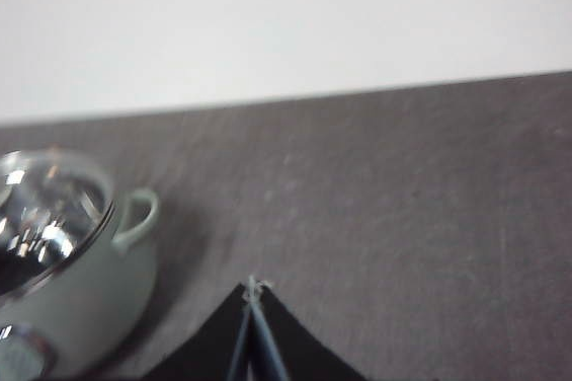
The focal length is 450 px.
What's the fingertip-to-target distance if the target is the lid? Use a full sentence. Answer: The lid is located 444 mm from the end effector's fingertips.
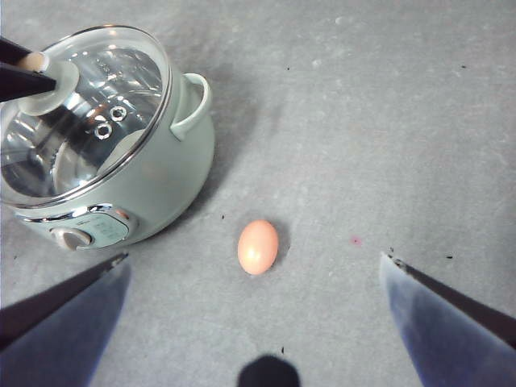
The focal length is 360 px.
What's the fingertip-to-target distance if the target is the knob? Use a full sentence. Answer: The knob is located 307 mm from the end effector's fingertips.
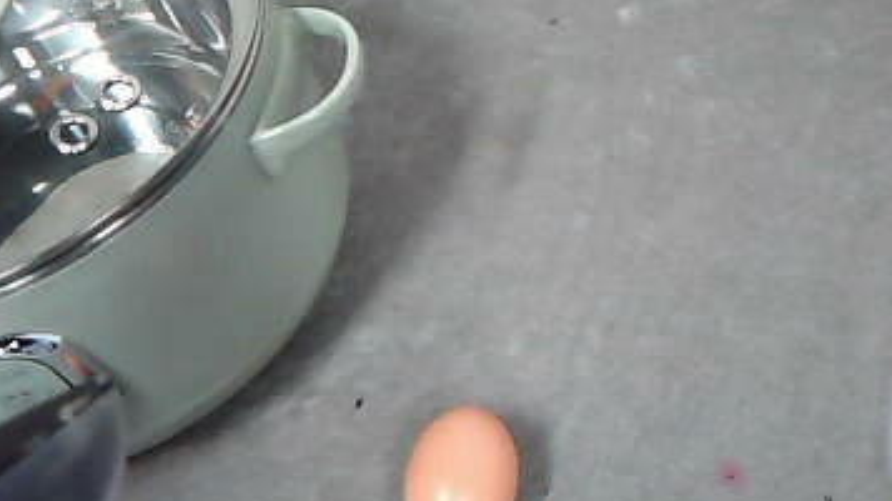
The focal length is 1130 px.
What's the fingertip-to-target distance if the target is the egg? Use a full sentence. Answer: The egg is located 289 mm from the end effector's fingertips.
